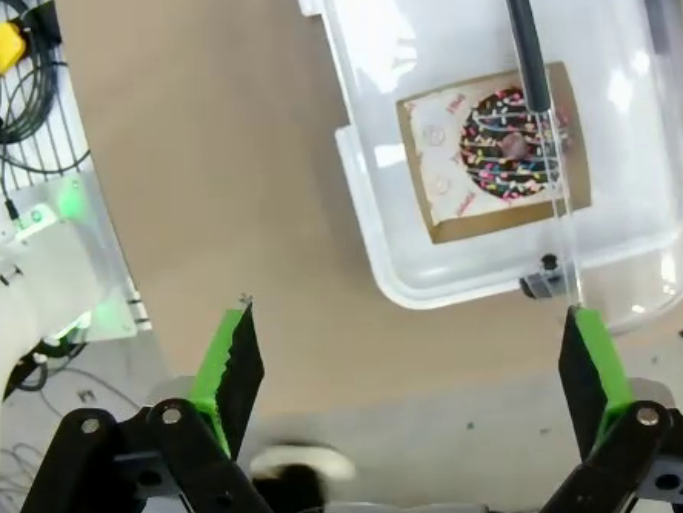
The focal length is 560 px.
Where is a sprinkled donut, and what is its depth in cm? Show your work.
Location: (508, 159)
Edge pixels: (477, 105), (536, 193)
Size in pixels = √((536 − 477)² + (193 − 105)²) = 106 px
Real size ≈ 9.1 cm
Depth = focal length × real size ÷ size in pixels = 560 × 9.1 ÷ 106 = 48.1 cm
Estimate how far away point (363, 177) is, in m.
0.480
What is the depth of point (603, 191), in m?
0.477
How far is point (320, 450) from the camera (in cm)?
161.4
